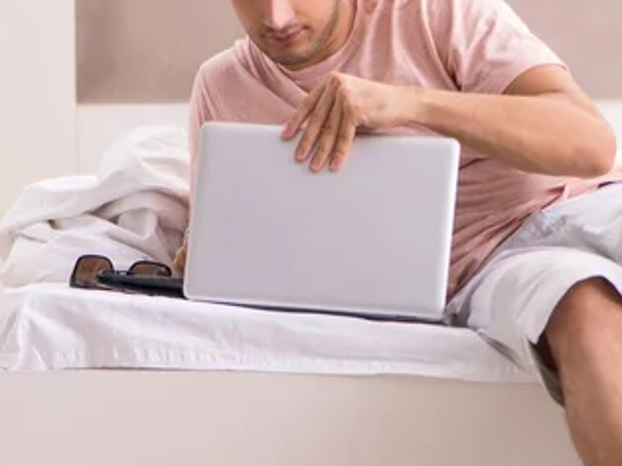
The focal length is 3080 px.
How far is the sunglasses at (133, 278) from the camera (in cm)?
420.0
